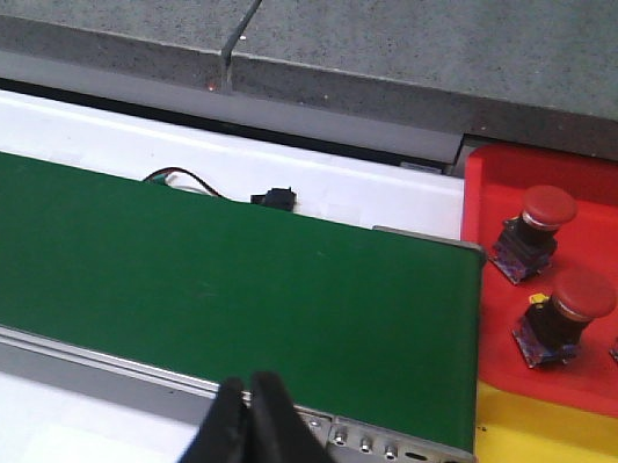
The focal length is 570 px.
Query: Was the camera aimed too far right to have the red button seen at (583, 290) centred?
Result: no
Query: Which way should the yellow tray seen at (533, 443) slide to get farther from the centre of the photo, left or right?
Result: right
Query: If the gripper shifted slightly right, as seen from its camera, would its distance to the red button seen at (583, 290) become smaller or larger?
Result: smaller
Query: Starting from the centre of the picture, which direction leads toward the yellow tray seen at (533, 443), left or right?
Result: right
